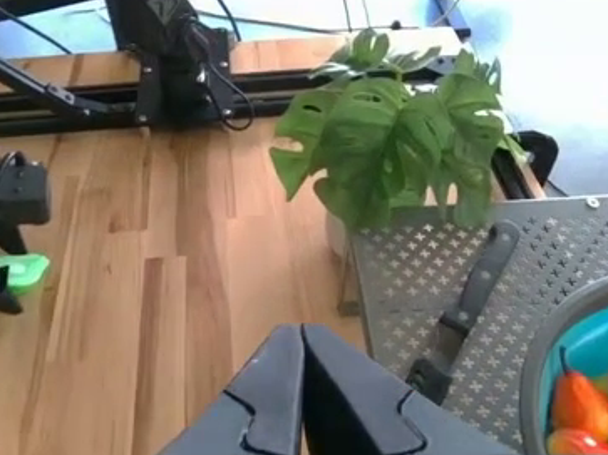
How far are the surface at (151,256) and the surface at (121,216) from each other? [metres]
0.072 m
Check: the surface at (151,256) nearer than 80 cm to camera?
yes
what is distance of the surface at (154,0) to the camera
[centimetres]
57.2 cm
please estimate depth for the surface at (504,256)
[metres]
0.397 m
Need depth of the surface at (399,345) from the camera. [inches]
14.0 in
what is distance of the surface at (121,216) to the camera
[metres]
0.599 m
